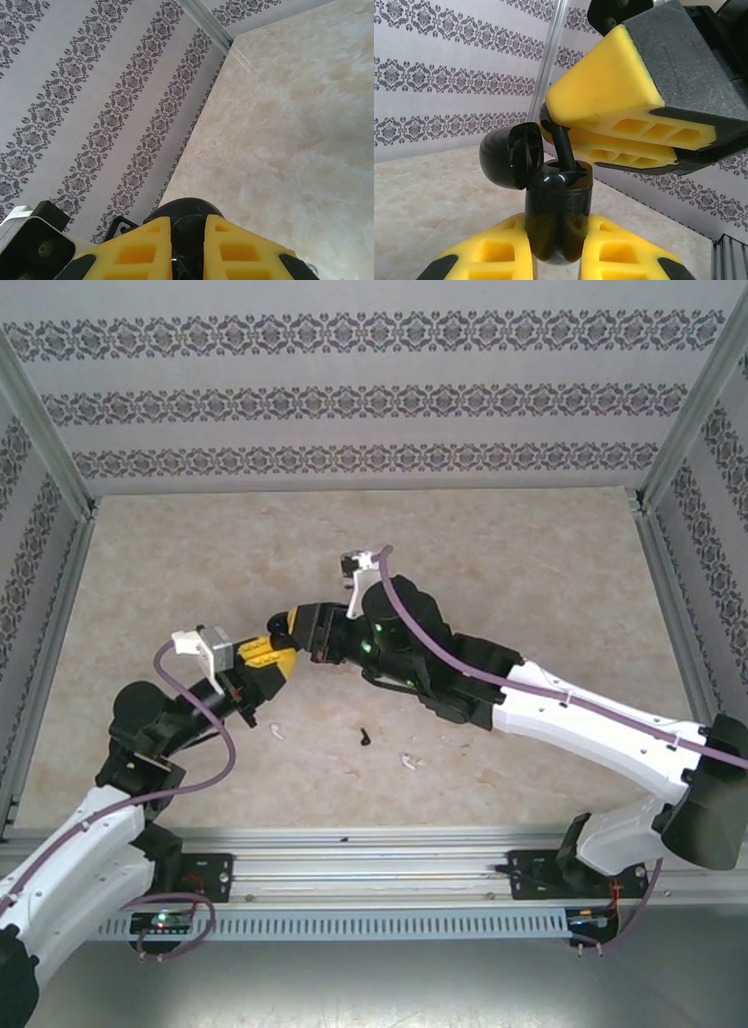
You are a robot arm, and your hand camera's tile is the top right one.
> Of the black earbud at <563, 148> and the surface at <495, 40>, which lies nearer to the camera?
black earbud at <563, 148>
> Please determine how far apart the black earbud at <563, 148> and the black charging case at <558, 208> are. In centimetres, please. Number only.
3.0
> How far apart, point to point, are the surface at <734, 93> and the surface at <451, 254>, in centimetres? Number only.
10.0
> How far is the surface at <496, 64> located from the surface at <668, 136>, in centimetres? Number only.
74.0
> The black charging case at <558, 208> or the surface at <496, 64>, farther from camera?
surface at <496, 64>
> What is the Euclidean distance between the surface at <603, 268> and the surface at <601, 7>, in centimetres? Number only.
14.6
> closer to camera: the surface at <603, 268> or the surface at <734, 93>?
surface at <603, 268>
> What's the distance from my viewpoint to the surface at <451, 254>, in centimetres? Number only.
6.1
